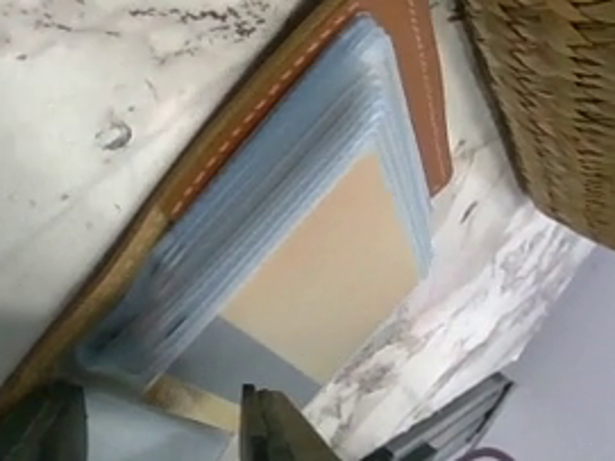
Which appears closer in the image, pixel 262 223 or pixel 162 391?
pixel 262 223

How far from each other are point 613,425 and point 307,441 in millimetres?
710

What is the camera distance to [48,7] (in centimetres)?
9.8

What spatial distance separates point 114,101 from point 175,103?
14 mm

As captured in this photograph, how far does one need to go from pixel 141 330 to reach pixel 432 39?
0.081m

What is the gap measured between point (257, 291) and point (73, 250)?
0.035 meters

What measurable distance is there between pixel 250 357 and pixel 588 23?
83mm

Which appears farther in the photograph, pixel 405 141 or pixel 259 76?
pixel 405 141

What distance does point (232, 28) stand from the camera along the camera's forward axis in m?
0.131

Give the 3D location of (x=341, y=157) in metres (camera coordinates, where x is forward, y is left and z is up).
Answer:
(0.141, -0.005, 0.011)

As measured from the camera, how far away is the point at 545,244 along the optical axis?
51.4 centimetres

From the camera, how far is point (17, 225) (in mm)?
114

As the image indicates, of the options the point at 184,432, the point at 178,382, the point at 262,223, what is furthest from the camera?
the point at 184,432

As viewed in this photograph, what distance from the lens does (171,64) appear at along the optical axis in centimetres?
12.3

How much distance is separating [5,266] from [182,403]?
0.064m

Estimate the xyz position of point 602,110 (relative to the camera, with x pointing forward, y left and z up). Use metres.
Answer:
(0.188, -0.058, 0.024)

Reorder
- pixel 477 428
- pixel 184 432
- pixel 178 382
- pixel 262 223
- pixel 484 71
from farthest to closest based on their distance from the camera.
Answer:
pixel 477 428, pixel 484 71, pixel 184 432, pixel 178 382, pixel 262 223

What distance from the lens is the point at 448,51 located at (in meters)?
0.210

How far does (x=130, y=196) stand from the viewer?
0.435ft

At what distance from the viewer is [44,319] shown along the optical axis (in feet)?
0.433

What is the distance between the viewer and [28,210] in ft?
0.374

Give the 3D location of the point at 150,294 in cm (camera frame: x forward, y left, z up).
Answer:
(13.9, 2.5, -1.0)

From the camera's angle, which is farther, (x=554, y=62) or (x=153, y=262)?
(x=554, y=62)
